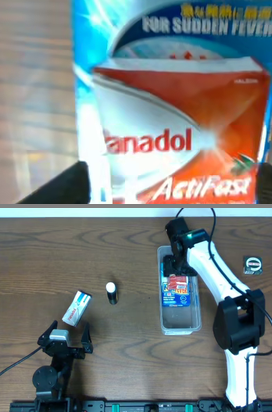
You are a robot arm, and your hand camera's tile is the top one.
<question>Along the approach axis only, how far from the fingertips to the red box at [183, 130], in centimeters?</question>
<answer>1.8</answer>
